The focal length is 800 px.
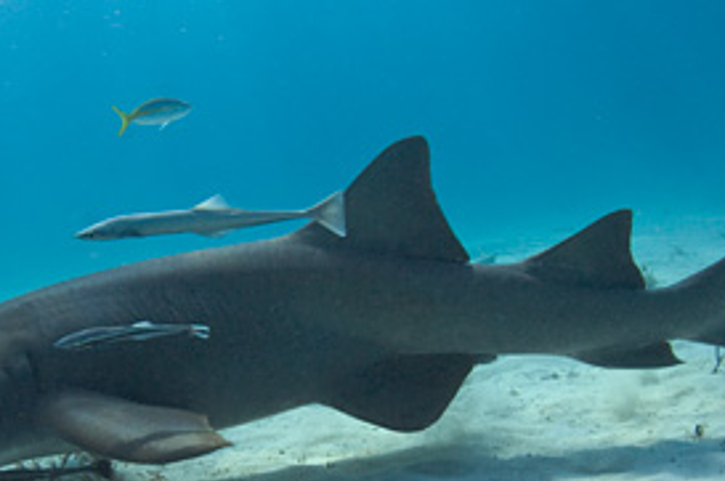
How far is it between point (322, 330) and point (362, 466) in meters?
1.16

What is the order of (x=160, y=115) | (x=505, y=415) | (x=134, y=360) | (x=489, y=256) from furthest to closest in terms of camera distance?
1. (x=489, y=256)
2. (x=160, y=115)
3. (x=505, y=415)
4. (x=134, y=360)

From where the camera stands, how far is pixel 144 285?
18.3ft

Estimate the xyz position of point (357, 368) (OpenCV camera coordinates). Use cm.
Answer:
(-5, 96, 591)

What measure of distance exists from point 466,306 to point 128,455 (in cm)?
298

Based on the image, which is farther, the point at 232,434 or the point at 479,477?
the point at 232,434

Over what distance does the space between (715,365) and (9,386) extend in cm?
704

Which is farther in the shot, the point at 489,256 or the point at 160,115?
the point at 489,256

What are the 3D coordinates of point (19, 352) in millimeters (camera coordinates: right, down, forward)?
(-2219, 721, 4853)

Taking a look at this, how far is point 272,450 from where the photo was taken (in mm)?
6822

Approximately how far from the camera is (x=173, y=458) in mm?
3827

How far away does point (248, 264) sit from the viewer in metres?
5.86

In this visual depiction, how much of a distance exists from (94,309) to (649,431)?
4502 mm

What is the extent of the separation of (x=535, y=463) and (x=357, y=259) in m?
2.00

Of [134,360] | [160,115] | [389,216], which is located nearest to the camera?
[134,360]

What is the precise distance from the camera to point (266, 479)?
586 cm

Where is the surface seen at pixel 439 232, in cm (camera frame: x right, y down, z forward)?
(56, -4, 629)

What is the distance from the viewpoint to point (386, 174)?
6227 millimetres

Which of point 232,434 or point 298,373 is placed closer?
point 298,373

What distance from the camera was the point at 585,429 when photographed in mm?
6937

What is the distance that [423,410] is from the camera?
5.88 metres

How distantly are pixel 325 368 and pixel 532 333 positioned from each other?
162 cm

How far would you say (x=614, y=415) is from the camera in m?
7.27
